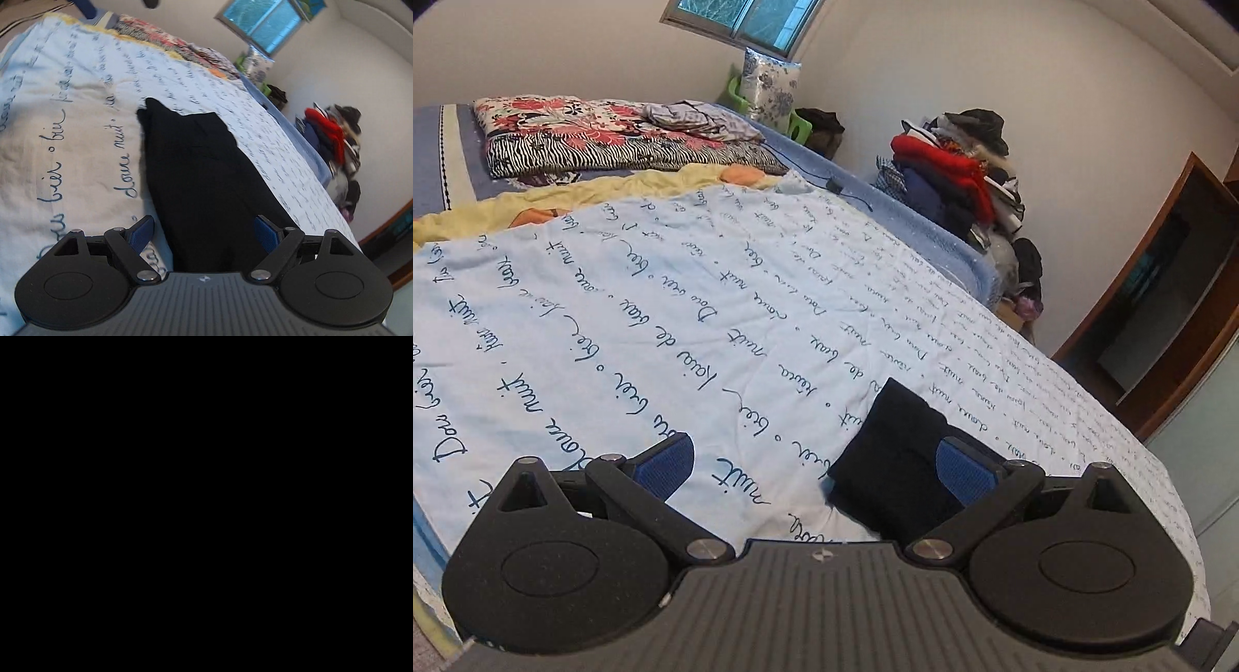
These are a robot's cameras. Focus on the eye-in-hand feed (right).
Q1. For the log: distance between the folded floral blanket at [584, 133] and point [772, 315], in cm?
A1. About 69.0 centimetres

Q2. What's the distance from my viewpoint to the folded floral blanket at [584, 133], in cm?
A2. About 64.1 centimetres

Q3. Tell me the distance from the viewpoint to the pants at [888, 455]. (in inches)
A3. About 12.1 inches

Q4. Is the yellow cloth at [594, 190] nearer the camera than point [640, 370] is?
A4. Nope

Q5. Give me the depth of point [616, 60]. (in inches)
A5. About 48.7 inches

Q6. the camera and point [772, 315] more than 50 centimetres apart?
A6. Nope

